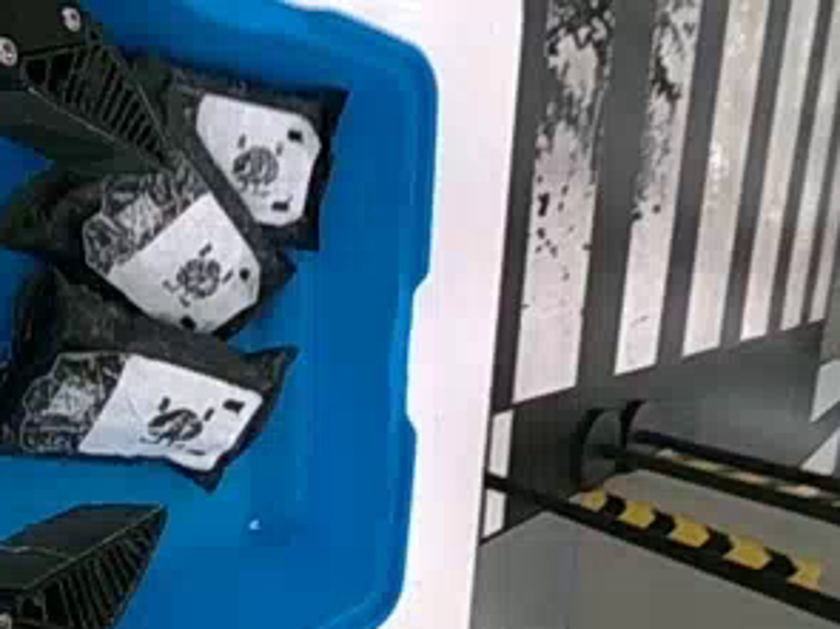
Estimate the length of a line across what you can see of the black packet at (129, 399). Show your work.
Real span: about 10.9 cm
Opposite edges: (10, 360), (251, 439)
Span in pixels = sqrt((251 - 10)^2 + (439 - 360)^2) = 254 px
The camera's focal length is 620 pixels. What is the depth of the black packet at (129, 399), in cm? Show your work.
Distance = focal length * real span / span in pixels = 620 * 10.9 / 254 = 26.6 cm
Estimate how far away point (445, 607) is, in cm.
53.1
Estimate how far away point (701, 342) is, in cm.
316.8
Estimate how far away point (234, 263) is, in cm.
28.9
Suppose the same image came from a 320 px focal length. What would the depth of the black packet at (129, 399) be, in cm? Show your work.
Distance = focal length * real span / span in pixels = 320 * 10.9 / 254 = 13.7 cm
